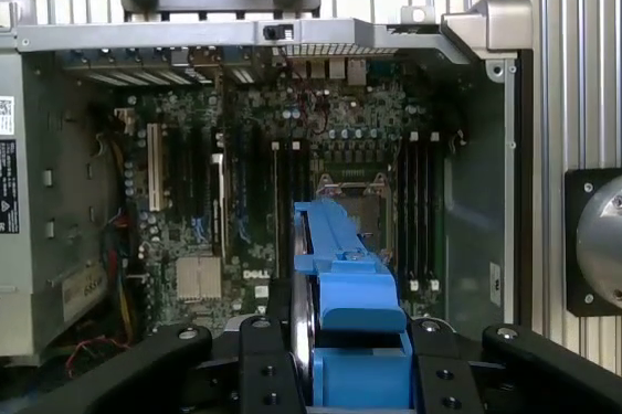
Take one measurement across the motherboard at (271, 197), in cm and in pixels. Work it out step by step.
True size ≈ 31.4 cm
Endpoints: (130, 210), (438, 182)
Apparent size = √((438 − 130)² + (210 − 182)²) = 309 px
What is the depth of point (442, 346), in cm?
10.0
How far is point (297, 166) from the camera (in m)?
0.441
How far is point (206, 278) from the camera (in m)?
0.445
